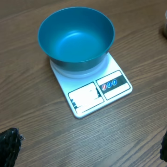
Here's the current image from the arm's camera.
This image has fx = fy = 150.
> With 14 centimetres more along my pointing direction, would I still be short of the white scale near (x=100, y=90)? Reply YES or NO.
YES
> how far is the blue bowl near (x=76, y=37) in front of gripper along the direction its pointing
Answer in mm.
343
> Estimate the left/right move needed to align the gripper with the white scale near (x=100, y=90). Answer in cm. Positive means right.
+1.6
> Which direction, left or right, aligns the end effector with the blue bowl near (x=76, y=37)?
left
